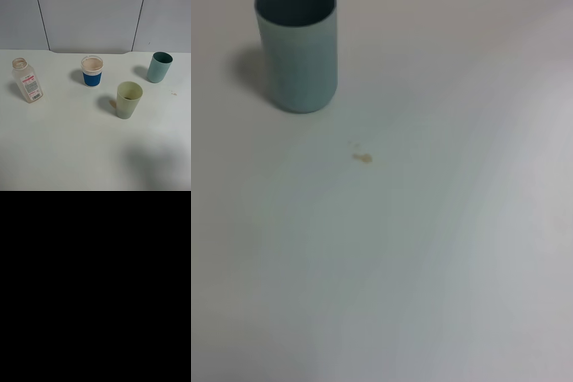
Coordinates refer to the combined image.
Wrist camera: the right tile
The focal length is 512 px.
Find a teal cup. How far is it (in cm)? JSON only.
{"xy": [297, 52], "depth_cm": 43.0}
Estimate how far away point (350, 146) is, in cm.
47.2
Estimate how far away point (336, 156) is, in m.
0.463
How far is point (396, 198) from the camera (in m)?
0.437
